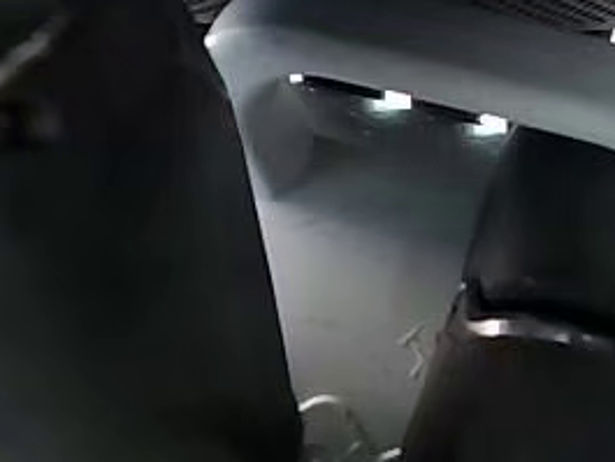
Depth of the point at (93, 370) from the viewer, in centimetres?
About 5.7 cm.
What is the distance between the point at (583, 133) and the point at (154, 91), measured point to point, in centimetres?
About 3.9 cm.
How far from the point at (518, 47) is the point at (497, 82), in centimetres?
About 0.4 cm.
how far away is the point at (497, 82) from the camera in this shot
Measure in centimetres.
About 6.4 cm.
